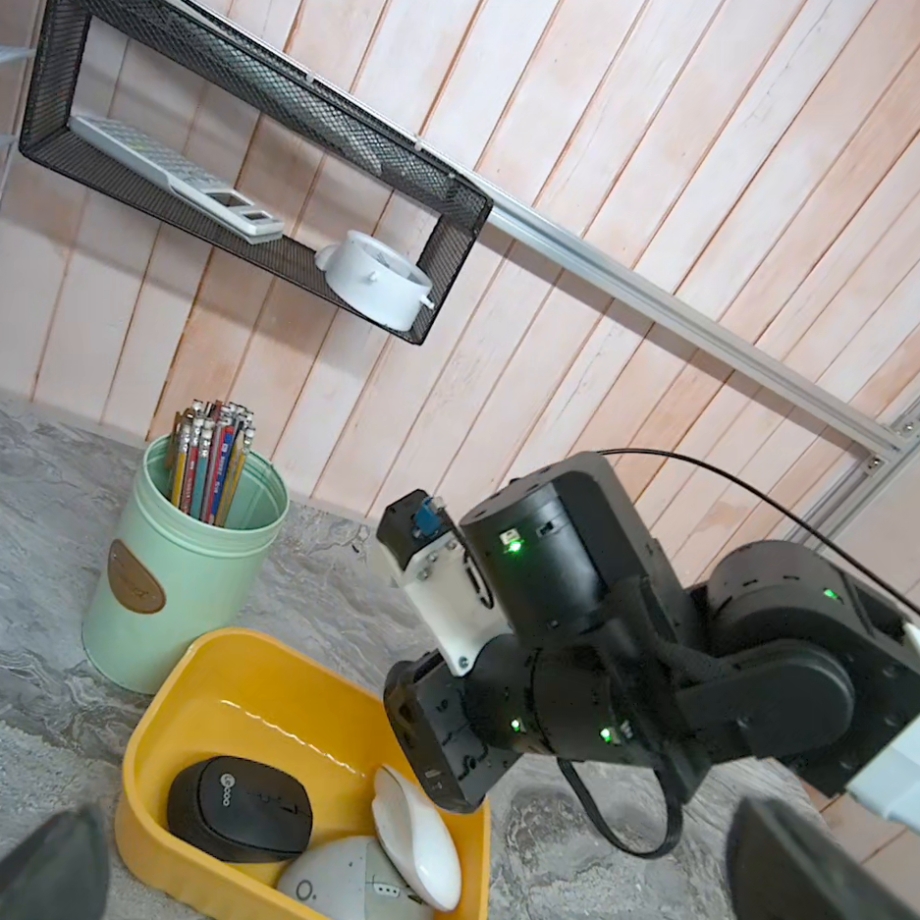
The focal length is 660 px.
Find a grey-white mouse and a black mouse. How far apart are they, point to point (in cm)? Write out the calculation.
Grey-white mouse: pixel (346, 879), depth: about 40.8 cm
Black mouse: pixel (234, 805), depth: about 41.6 cm
Difference across the image: about 8.1 cm
Depth difference = 41.6 - 40.8 = 0.8 cm
Distance = sqrt(difference across the image^2 + depth difference^2) = sqrt(8.1^2 + 0.8^2) = 8.1 cm
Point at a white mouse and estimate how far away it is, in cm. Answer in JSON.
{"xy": [410, 826], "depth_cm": 43.2}
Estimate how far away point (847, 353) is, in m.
0.795
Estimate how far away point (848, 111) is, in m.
0.658
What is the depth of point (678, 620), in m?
0.246
